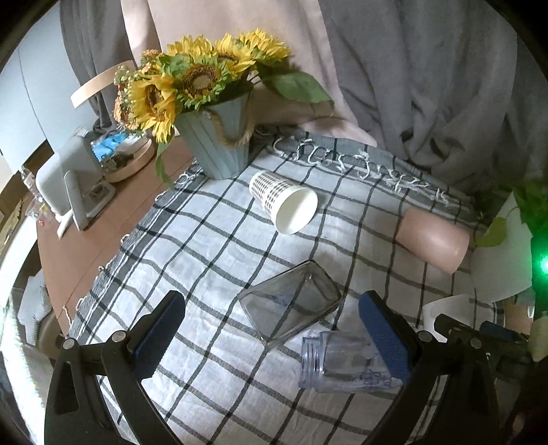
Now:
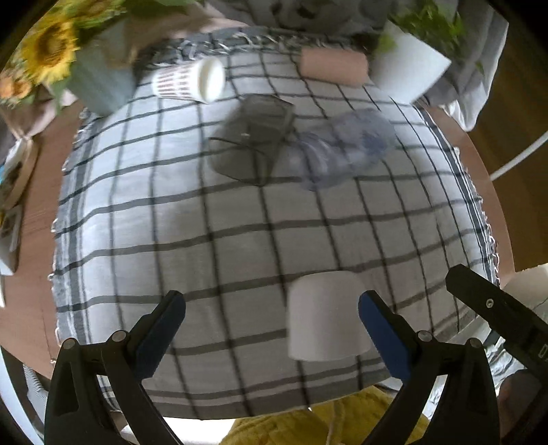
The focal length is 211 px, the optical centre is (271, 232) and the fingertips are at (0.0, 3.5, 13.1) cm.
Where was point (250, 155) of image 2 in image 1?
[282, 316]
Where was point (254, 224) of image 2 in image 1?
[240, 371]
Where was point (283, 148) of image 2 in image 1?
[317, 324]
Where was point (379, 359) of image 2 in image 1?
out of view
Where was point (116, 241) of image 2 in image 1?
[151, 298]
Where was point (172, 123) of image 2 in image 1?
[247, 232]
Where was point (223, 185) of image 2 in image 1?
[243, 326]
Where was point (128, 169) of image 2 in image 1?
[191, 252]
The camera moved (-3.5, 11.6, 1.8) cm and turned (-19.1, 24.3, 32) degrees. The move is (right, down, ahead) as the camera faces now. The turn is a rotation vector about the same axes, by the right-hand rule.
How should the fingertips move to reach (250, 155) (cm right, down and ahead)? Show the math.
In image 1: (282, 316)
Lens distortion: too large to triangulate
Estimated depth ≈ 23.0 cm
Right of the camera ≈ -2.4 cm
Down from the camera ≈ -8.9 cm
Offset = (right, down, depth) - fingertips = (-2.4, -8.9, 23.0) - (0.0, 3.5, 13.1) = (-2.4, -12.4, 9.9) cm
Would the fingertips close on that exact spot? no
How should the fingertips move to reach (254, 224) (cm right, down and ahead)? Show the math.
In image 1: (240, 371)
Lens distortion: too large to triangulate
Estimated depth ≈ 20.8 cm
Right of the camera = (x - centre x) × depth / focal length = (254 - 271) × 20.8 / 211 = -1.7 cm
Down from the camera = (y - centre y) × depth / focal length = (224 - 232) × 20.8 / 211 = -0.8 cm
Offset = (right, down, depth) - fingertips = (-1.7, -0.8, 20.8) - (0.0, 3.5, 13.1) = (-1.7, -4.3, 7.7) cm
Would the fingertips close on that exact spot? no
